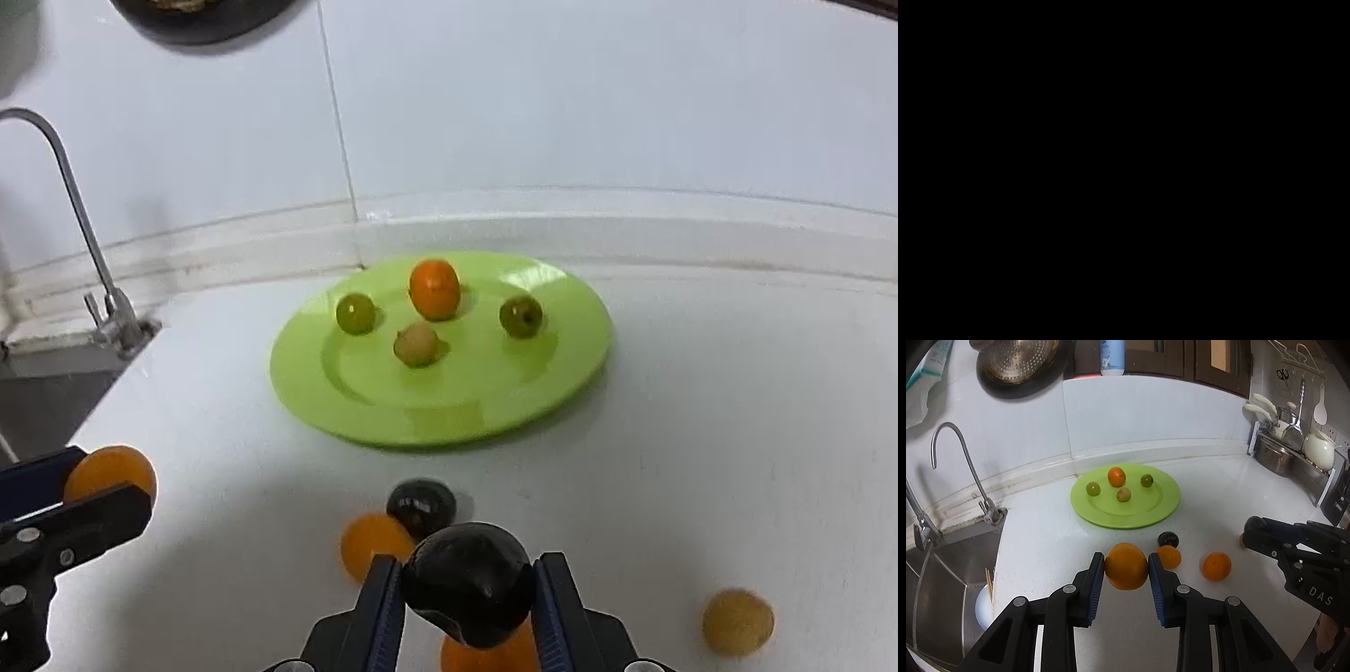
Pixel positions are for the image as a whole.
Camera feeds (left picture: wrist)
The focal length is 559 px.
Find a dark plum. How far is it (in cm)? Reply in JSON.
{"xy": [468, 584], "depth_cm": 11.0}
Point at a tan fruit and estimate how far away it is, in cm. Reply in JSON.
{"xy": [736, 620], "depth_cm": 18.0}
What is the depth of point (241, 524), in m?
0.268
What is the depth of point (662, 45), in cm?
33.2
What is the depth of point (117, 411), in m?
0.361
